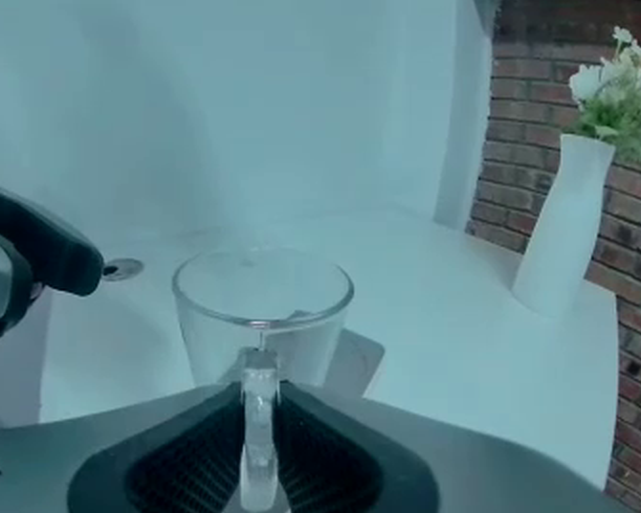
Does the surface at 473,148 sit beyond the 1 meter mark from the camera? no
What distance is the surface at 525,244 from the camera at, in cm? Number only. 75.8
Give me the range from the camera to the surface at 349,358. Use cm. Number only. 28.0
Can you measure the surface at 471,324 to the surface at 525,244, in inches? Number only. 21.9
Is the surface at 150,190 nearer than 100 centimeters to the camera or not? yes
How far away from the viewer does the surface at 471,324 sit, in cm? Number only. 36.8
